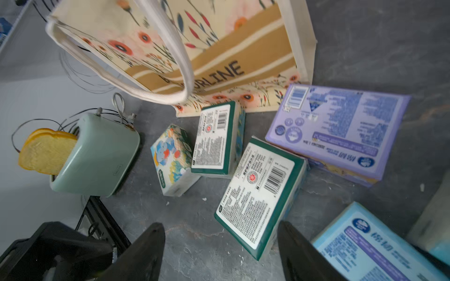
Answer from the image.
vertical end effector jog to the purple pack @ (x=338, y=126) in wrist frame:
1.4 cm up.
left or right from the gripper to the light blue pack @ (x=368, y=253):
Right.
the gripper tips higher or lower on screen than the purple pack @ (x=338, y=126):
Lower.
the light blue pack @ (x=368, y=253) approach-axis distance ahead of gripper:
2.8 cm.
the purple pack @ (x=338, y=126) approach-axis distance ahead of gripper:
12.2 cm.
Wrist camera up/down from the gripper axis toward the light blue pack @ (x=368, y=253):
Down.
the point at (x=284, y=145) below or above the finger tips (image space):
Above.
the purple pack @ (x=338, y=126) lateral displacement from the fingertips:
14.6 cm right.
